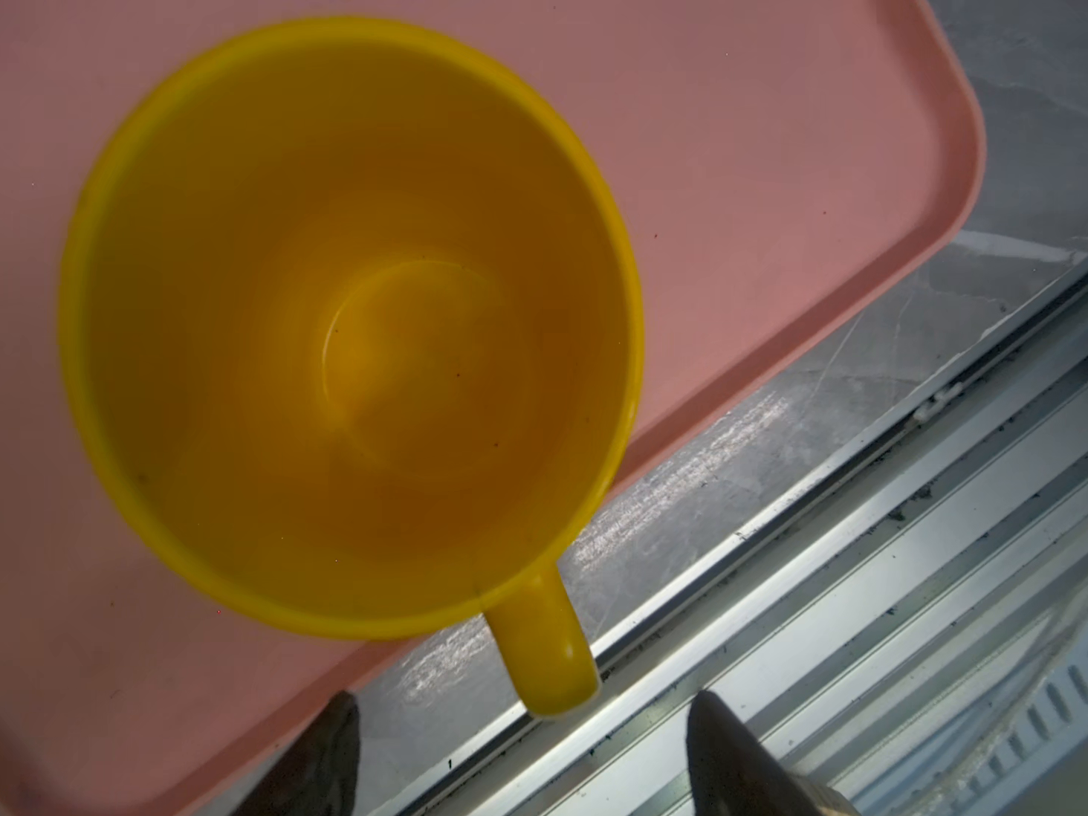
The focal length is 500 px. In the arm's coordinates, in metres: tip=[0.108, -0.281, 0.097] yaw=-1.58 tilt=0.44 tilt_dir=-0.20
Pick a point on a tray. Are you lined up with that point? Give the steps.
Tray: at (778, 128)
Where the gripper would land: (522, 726)
Gap right in the picture ≈ 0.095 m
Gap up in the picture ≈ 0.147 m
Picture right, in the arm's axes = (cos(yaw), sin(yaw)) = (cos(-1.58), sin(-1.58)) = (-0.009, -1.000)
Picture up, in the arm's axes = (-sin(yaw), cos(yaw)) = (1.000, -0.009)
Move = gap right · picture right + gap up · picture up = 0.095 · (-0.009, -1.000) + 0.147 · (1.000, -0.009) = (0.146, -0.096) m
New position = tip + move = (0.108, -0.281) + (0.146, -0.096) = (0.254, -0.377) m
Length of the move = √(0.146² + (-0.096)²) = 0.175 m
Lined up (within 0.02 m)? 0.175 ≥ 0.02, so no
